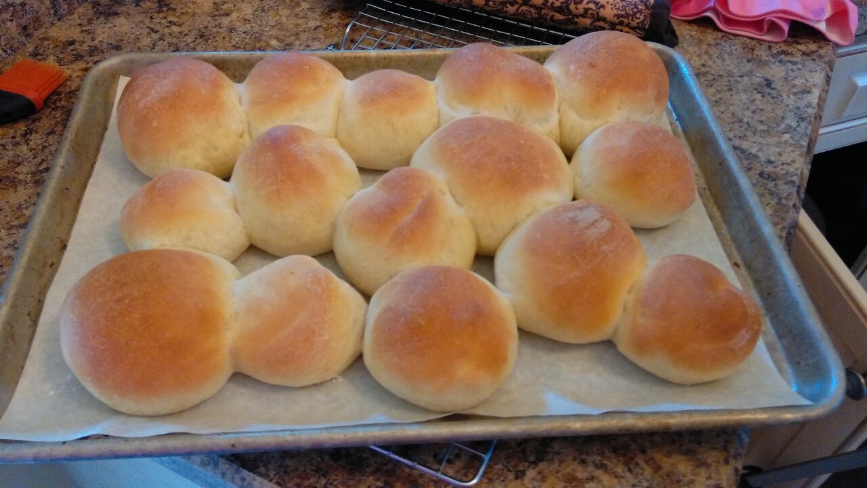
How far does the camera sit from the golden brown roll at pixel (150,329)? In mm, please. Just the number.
381
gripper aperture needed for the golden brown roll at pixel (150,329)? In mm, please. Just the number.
98
